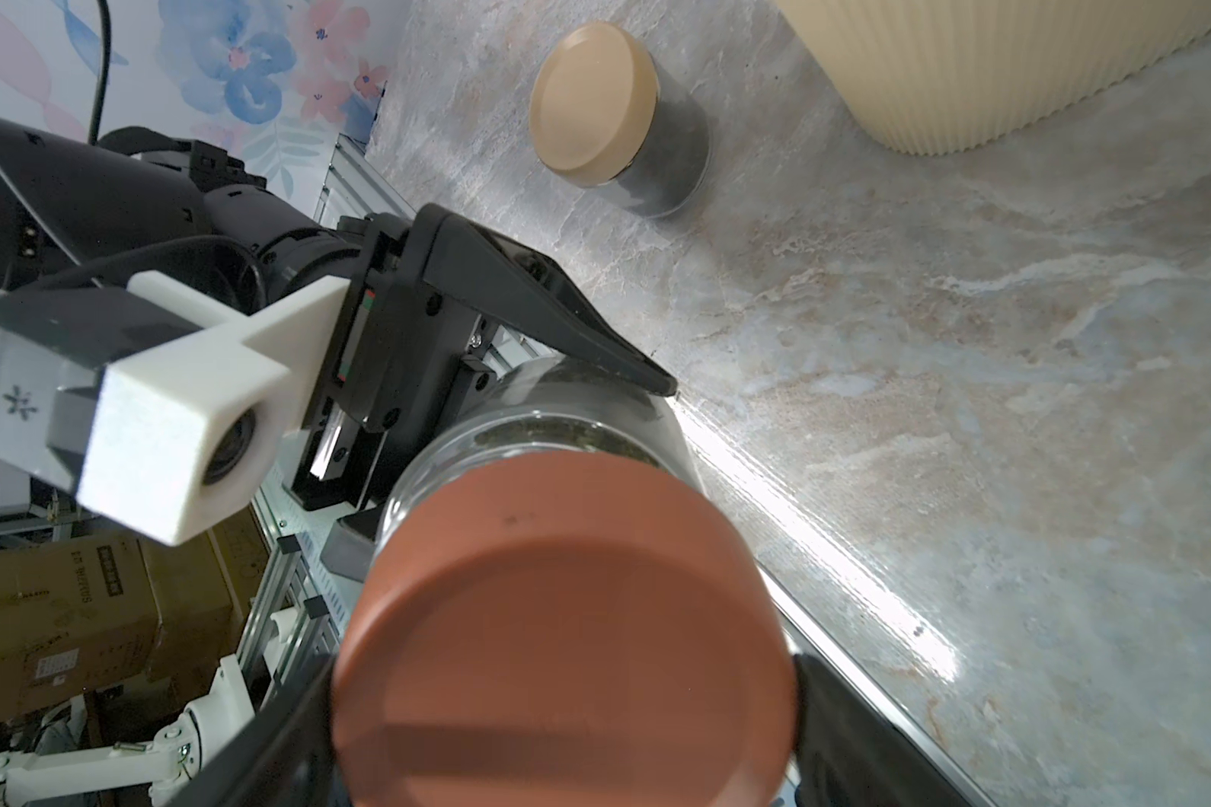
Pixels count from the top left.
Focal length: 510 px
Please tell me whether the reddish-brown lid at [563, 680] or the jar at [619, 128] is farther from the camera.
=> the jar
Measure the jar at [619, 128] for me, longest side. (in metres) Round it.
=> approx. 0.13 metres
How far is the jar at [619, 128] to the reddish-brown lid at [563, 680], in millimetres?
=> approx. 277 millimetres
